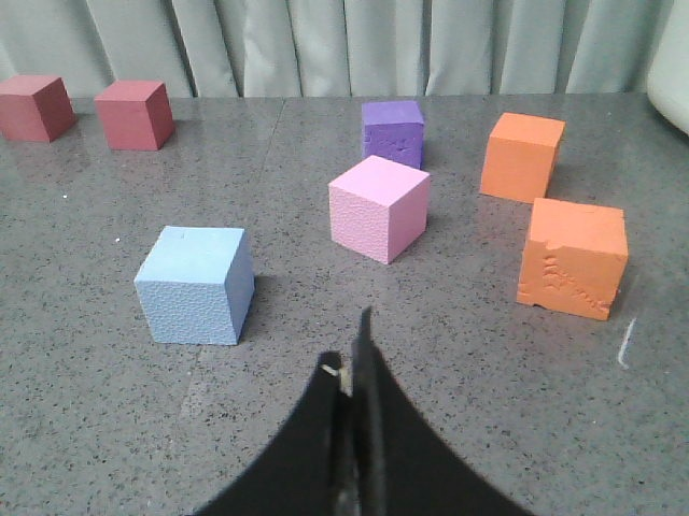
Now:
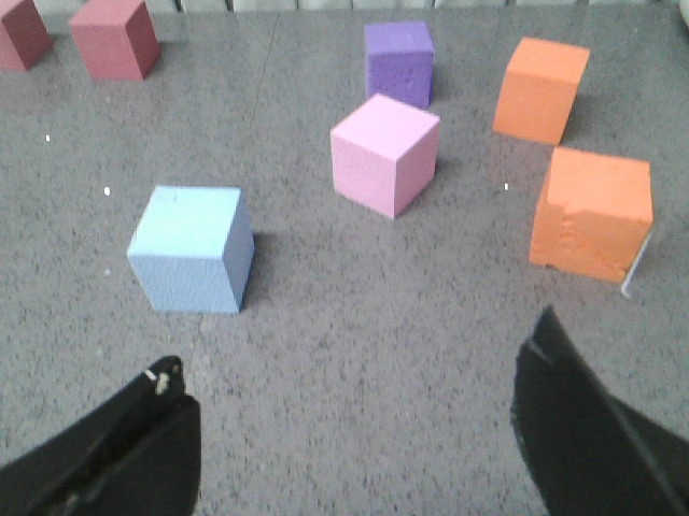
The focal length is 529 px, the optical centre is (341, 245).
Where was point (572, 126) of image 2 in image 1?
[554, 188]
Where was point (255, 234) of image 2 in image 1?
[256, 276]
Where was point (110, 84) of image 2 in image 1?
[127, 153]
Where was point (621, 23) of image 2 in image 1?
[594, 108]
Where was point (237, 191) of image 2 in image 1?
[241, 230]
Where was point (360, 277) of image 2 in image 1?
[355, 314]
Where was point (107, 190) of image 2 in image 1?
[116, 240]
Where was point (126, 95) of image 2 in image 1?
[142, 162]
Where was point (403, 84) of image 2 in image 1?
[396, 152]
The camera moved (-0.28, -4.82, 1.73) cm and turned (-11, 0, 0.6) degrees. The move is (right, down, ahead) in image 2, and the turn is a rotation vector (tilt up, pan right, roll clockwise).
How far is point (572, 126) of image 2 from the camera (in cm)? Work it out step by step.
In image 1: (554, 188)
Lens distortion: small
Without the rotation = (554, 188) rotated by (11, 0, -0.6) degrees = (562, 79)
Shift in y = 79 - 126 = -47 px
Pixels from centre = 79 - 245 = -166 px
Depth = (focal length · move down - pixels from centre · move ahead) / shift = (529 · (-4.82) - (-166) · 1.73) / (-47) = (-2549.78 - (-287.18)) / (-47) = -2262.6 / (-47) = 48.1 cm
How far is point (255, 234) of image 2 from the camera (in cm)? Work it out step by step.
In image 1: (256, 276)
Lens distortion: small
Without the rotation = (256, 276) rotated by (11, 0, -0.6) degrees = (255, 175)
Shift in y = 175 - 234 = -59 px
Pixels from centre = 175 - 245 = -70 px
Depth = (focal length · move down - pixels from centre · move ahead) / shift = (529 · (-4.82) - (-70) · 1.73) / (-59) = (-2549.78 - (-121.1)) / (-59) = -2428.68 / (-59) = 41.2 cm
